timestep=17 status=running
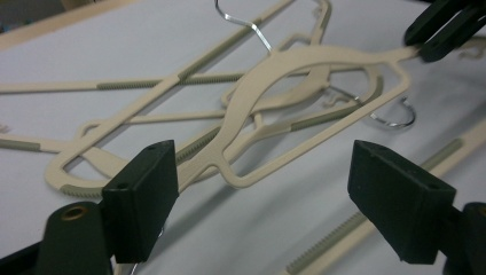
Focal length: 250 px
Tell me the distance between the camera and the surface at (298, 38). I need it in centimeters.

around 30.9 cm

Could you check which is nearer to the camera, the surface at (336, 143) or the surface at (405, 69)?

the surface at (336, 143)

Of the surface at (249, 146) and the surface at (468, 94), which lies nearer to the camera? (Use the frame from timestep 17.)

the surface at (249, 146)

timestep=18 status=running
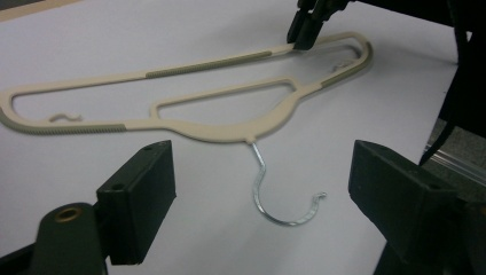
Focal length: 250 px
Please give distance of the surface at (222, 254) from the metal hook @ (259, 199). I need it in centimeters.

around 4.8 cm

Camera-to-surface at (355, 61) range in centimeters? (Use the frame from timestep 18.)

around 32.7 cm

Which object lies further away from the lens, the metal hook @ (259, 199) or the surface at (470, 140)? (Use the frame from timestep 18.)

the surface at (470, 140)

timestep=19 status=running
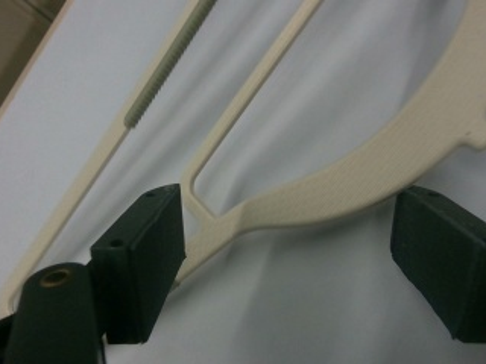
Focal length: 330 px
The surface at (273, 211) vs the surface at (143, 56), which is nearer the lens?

the surface at (273, 211)

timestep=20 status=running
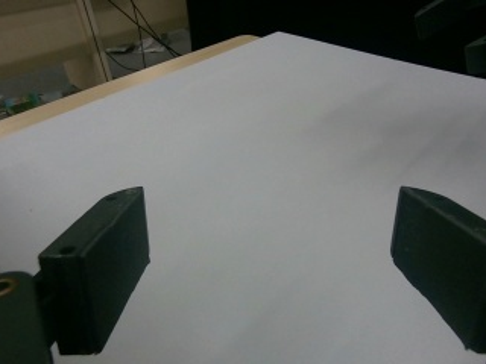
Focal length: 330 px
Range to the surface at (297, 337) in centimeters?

around 20.8 cm

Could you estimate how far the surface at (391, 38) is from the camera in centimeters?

around 99.7 cm

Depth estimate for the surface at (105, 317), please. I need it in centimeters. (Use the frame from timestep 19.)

around 7.5 cm

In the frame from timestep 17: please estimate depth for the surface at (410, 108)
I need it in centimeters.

around 23.1 cm

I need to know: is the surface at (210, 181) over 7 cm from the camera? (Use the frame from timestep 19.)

yes

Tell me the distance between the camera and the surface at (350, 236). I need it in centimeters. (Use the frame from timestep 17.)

around 15.8 cm

